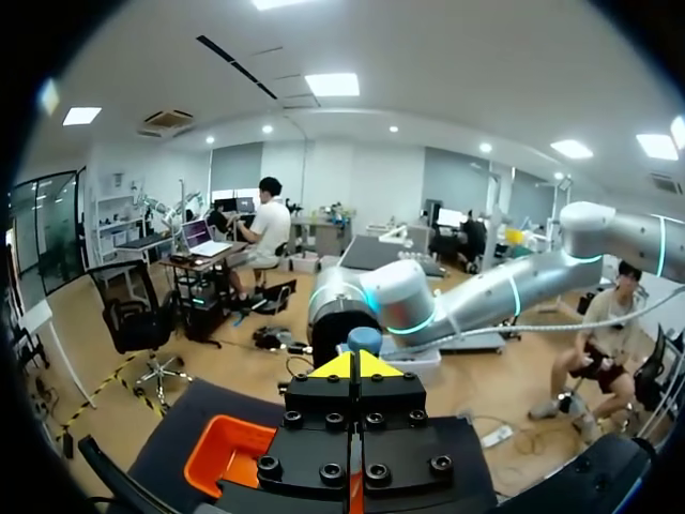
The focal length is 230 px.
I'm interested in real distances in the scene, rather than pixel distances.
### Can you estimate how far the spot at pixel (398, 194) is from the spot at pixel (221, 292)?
~398cm.

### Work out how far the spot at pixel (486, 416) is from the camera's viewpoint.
~107cm.

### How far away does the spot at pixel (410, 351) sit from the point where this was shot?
~37cm.

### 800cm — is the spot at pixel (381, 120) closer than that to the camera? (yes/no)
Yes.

